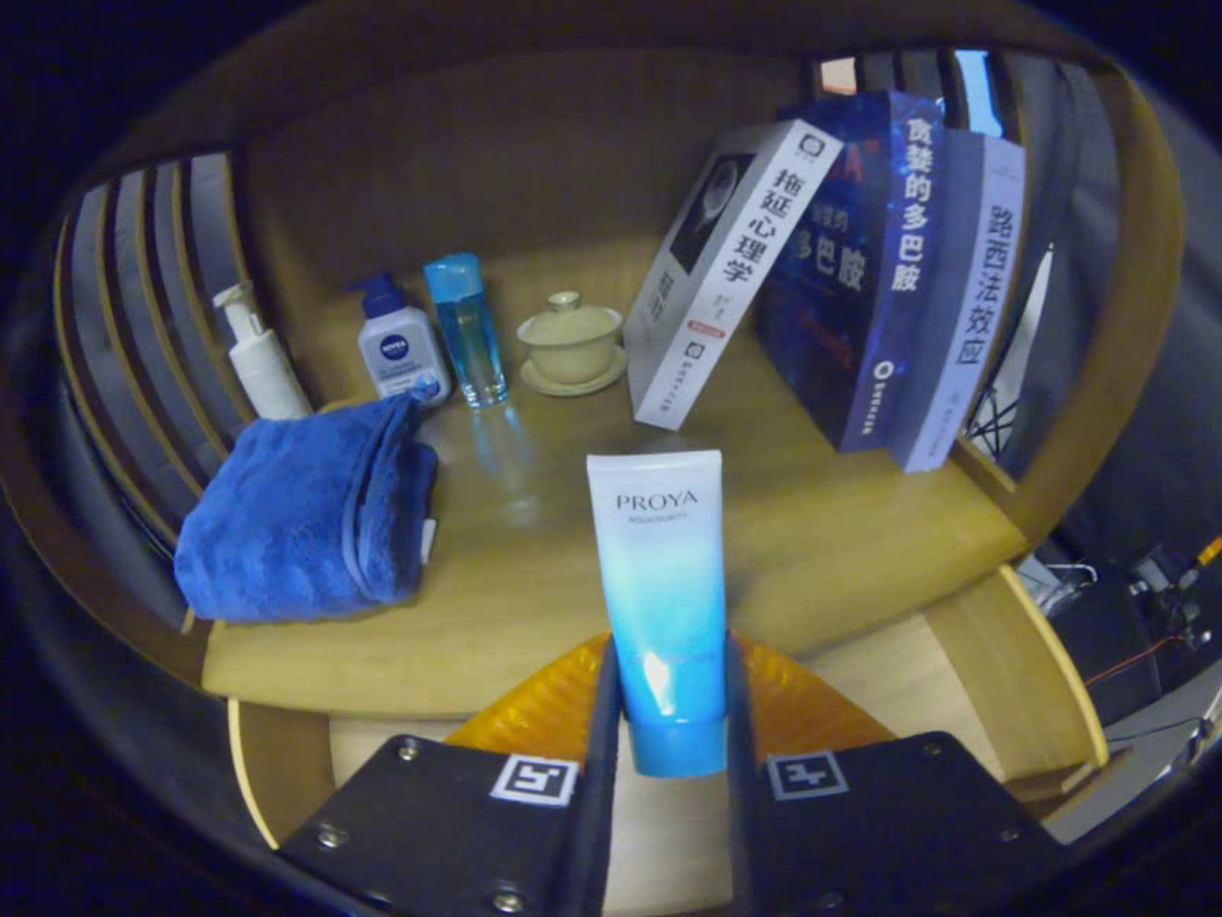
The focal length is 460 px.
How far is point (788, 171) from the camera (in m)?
0.196
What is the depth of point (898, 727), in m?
0.237
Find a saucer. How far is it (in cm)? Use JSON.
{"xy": [536, 382], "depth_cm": 33.8}
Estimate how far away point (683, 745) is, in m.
0.113
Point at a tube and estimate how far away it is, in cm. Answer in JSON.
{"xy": [655, 490], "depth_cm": 12.3}
